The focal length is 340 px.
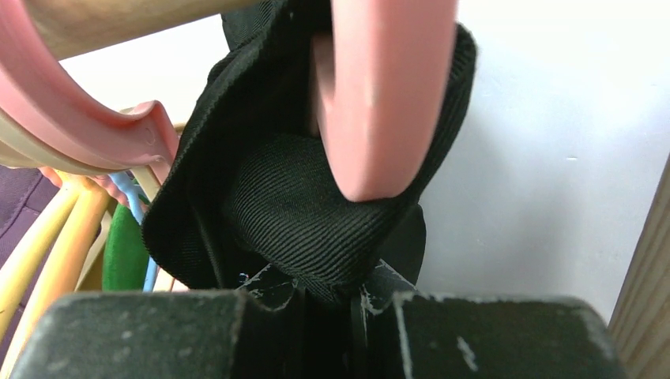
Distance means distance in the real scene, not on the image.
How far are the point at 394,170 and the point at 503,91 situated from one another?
0.20 metres

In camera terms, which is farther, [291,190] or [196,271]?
[196,271]

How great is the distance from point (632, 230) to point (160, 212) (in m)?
0.29

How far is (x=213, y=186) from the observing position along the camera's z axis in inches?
3.51

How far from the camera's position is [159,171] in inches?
4.99

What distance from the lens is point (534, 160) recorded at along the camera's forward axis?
0.770 ft

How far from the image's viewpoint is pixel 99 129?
0.334 ft

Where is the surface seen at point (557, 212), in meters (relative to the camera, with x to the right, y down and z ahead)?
(0.166, 0.016, 0.251)

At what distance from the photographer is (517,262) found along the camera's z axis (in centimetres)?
29.1

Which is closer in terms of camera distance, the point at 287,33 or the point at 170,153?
the point at 287,33

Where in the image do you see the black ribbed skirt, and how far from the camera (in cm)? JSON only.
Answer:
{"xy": [300, 205], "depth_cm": 7.6}

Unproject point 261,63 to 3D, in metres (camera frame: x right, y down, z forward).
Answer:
(-0.015, -0.027, 0.071)

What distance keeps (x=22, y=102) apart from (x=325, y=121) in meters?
0.08

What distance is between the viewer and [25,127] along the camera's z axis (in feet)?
0.29

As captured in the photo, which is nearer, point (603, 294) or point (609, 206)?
point (609, 206)

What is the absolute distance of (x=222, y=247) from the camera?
9.8cm

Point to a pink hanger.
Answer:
[387,95]

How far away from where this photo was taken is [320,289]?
0.08m

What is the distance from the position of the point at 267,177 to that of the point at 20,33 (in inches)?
2.68
